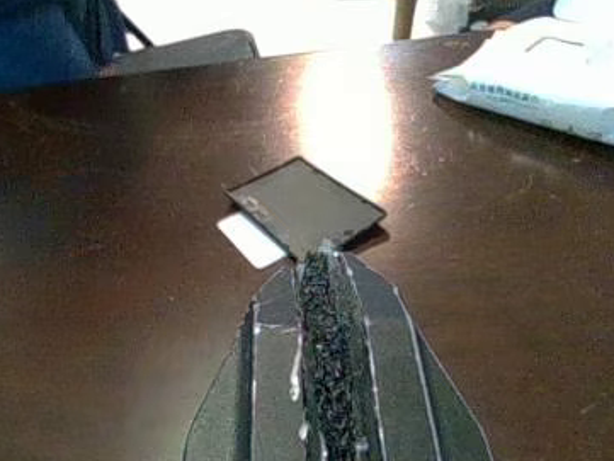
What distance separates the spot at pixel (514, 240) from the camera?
36.0 cm from the camera.
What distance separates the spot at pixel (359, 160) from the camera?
42.6 cm from the camera.
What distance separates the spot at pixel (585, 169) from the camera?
39.5 cm from the camera.
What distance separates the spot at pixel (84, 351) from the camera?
32.3 cm from the camera.
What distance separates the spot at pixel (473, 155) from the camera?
41.8 cm from the camera.
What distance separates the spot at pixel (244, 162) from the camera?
43.6 cm from the camera.
